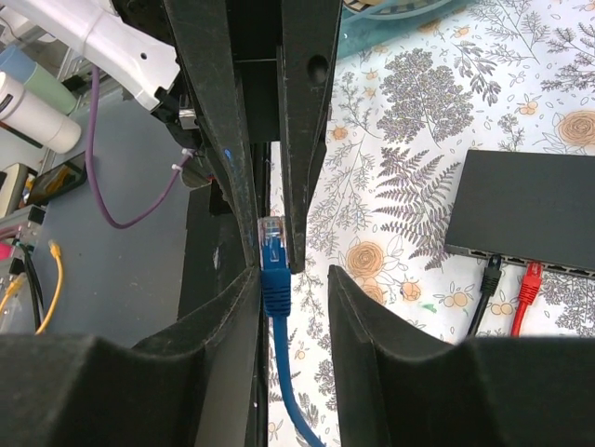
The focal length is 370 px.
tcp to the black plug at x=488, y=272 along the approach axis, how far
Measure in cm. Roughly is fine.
9 cm
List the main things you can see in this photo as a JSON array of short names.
["blue network cable", "red network cable", "black network cable", "purple cable", "yellow cable", "dark flat box", "floral patterned cloth", "black gripper fingers", "white cup-shaped object"]
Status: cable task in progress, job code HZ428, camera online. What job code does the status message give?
The job code is HZ428.
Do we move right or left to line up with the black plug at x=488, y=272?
Right
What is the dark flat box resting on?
The floral patterned surface
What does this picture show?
Black gripper fingers are at the plug of a blue network cable above a floral patterned surface, where a dark flat box has a red and a black cable plugged into it.
